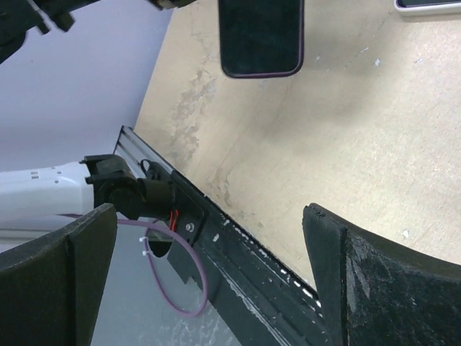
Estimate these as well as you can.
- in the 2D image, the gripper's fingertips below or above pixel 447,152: below
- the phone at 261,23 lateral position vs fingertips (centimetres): right: 4.3
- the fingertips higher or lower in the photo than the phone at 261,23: lower
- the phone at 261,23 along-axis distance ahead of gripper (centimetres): 18.9
